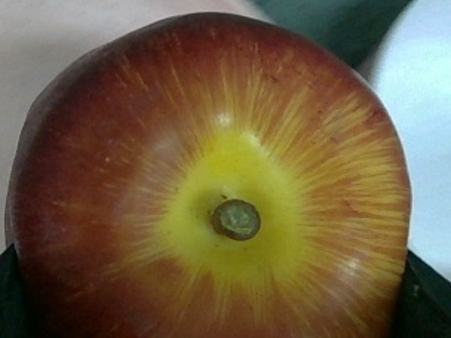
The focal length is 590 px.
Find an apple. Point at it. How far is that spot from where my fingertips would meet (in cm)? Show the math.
Where the fingertips would meet: pixel (207, 266), depth ≈ 10.2 cm
Apple: pixel (209, 193), depth ≈ 9.0 cm
Ahead = object depth - fingertip depth = 9.0 - 10.2 = -1.2 cm
Right of the fingertips ≈ -0.1 cm
Down from the fingertips ≈ -1.3 cm
Total distance = √(ahead² + right² + down²) = √((-1.2)² + (-0.1)² + (-1.3)²) = 1.8 cm
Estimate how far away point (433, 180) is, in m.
0.227
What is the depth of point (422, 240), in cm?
22.1
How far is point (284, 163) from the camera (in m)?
0.091
